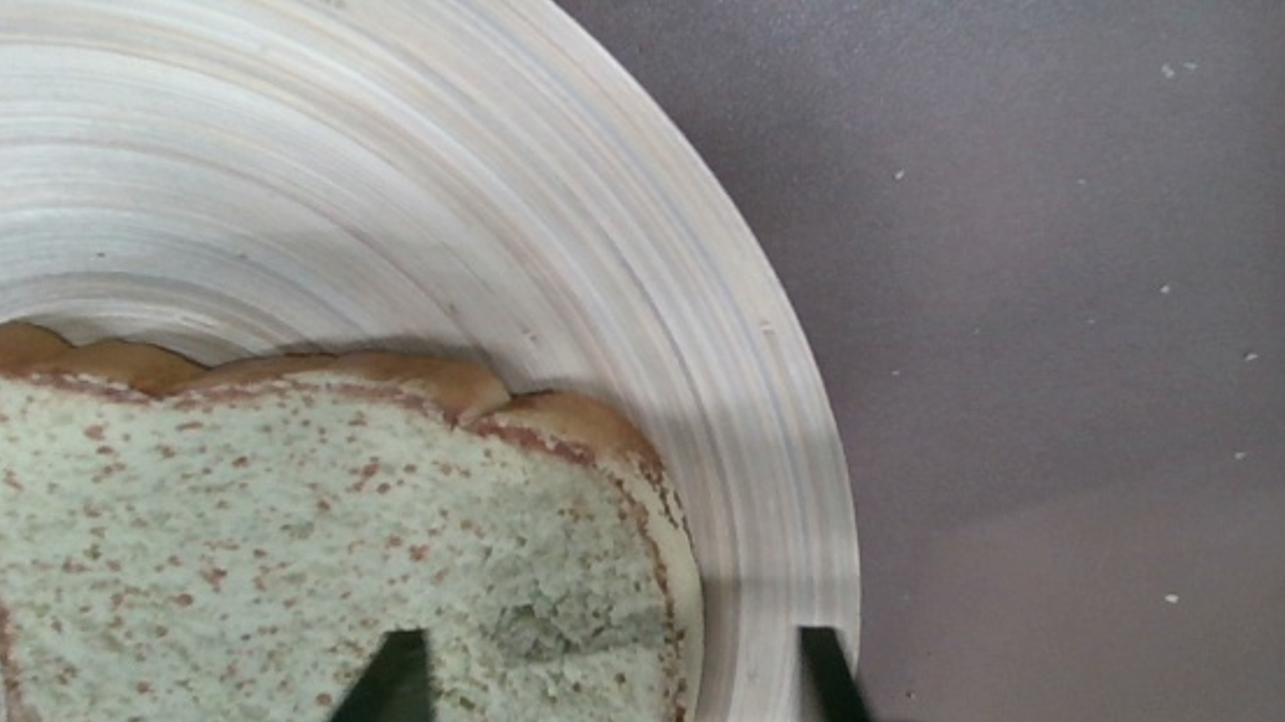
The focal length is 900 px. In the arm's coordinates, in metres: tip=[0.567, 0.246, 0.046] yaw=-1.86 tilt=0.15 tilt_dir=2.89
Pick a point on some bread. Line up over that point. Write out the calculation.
Bread: at (205, 537)
Where the gripper would land: (615, 634)
Error right in the image ≈ -0.079 m
Error up in the image ≈ 0.018 m
Image right, in the arm's axes = (cos(yaw), sin(yaw)) = (cos(-1.86), sin(-1.86)) = (-0.285, -0.958)
Image up, in the arm's axes = (-sin(yaw), cos(yaw)) = (0.958, -0.285)
Move = error right × image right + error up × image up = -0.079 × (-0.285, -0.958) + 0.018 × (0.958, -0.285) = (0.040, 0.071) m
Target = tip + move = (0.567, 0.246) + (0.040, 0.071) = (0.607, 0.317) m
Distance to move = √(0.040² + 0.071²) = 0.081 m
Lined up already (within 0.02 m)? 0.081 ≥ 0.02, so no
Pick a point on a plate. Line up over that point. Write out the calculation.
Plate: at (245, 112)
Where the gripper would land: (615, 634)
Error right in the image ≈ -0.064 m
Error up in the image ≈ 0.098 m
Image right, in the arm's axes = (cos(yaw), sin(yaw)) = (cos(-1.86), sin(-1.86)) = (-0.285, -0.958)
Image up, in the arm's axes = (-sin(yaw), cos(yaw)) = (0.958, -0.285)
Move = error right × image right + error up × image up = -0.064 × (-0.285, -0.958) + 0.098 × (0.958, -0.285) = (0.112, 0.033) m
Target = tip + move = (0.567, 0.246) + (0.112, 0.033) = (0.679, 0.279) m
Distance to move = √(0.112² + 0.033²) = 0.117 m
Lined up already (within 0.02 m)? 0.117 ≥ 0.02, so no
